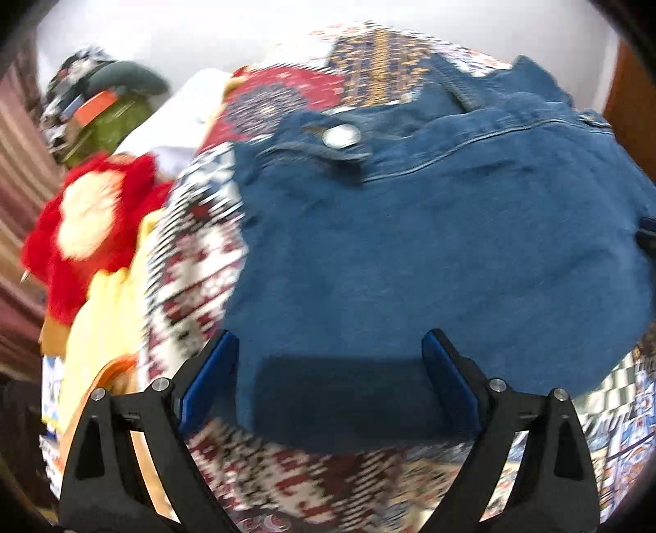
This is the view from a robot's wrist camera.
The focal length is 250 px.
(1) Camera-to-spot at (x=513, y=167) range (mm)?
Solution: 121
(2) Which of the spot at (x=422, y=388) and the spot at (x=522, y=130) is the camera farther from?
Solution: spot at (x=522, y=130)
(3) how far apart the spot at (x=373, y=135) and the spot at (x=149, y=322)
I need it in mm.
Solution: 187
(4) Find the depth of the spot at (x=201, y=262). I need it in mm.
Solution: 159
